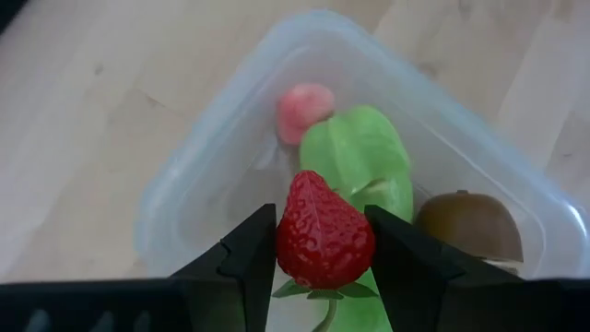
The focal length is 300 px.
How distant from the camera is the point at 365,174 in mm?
121

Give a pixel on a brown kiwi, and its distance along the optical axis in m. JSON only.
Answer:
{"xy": [466, 224], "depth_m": 0.129}

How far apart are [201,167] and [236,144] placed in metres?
0.022

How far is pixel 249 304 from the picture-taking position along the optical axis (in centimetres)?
6.4

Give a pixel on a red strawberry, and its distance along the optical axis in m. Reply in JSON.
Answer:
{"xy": [322, 244], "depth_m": 0.082}

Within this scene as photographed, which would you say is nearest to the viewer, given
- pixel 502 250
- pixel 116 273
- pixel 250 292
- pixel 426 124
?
pixel 250 292

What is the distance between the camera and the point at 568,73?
7.80 inches

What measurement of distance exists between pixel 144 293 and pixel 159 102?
0.141 m

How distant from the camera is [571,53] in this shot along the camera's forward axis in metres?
0.199

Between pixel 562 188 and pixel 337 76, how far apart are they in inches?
6.45

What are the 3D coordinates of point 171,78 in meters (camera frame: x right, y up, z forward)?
(-0.066, 0.048, 0.157)

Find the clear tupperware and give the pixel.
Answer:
(230, 158)

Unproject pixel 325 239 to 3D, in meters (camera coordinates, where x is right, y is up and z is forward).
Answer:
(0.008, -0.020, 0.083)

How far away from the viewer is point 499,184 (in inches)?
7.25

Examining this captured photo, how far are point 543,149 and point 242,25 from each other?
203 mm

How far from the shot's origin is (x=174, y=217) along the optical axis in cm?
15.2

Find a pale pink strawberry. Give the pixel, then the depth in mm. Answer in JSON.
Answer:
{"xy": [306, 110], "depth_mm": 140}

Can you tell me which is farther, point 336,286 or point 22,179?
point 22,179

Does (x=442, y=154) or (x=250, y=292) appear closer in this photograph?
(x=250, y=292)

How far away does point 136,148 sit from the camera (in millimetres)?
152

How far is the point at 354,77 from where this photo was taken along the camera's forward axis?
0.570 feet
